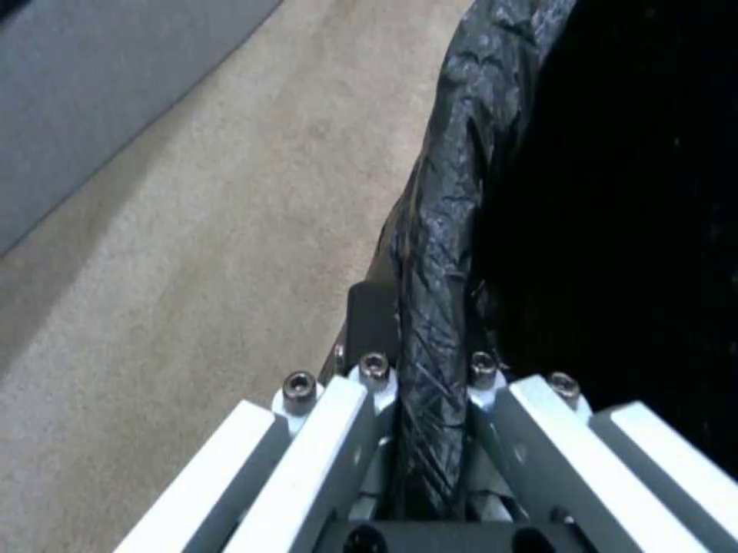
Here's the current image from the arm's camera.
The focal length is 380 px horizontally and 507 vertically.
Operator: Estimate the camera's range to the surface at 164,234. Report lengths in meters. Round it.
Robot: 0.50 metres
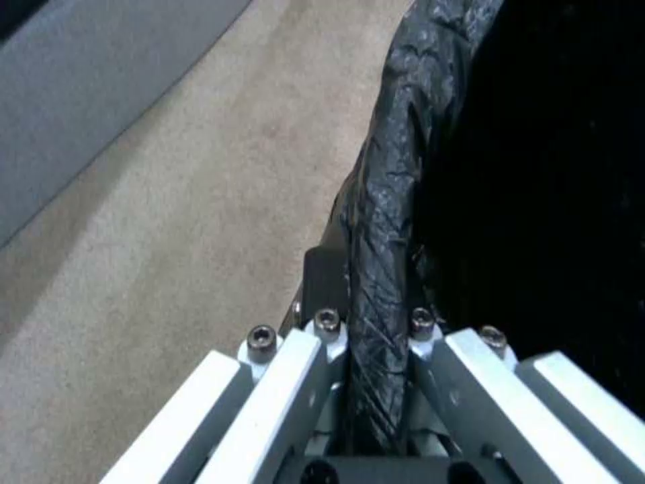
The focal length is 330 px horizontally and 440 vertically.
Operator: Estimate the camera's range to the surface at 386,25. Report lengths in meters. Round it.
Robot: 0.76 metres
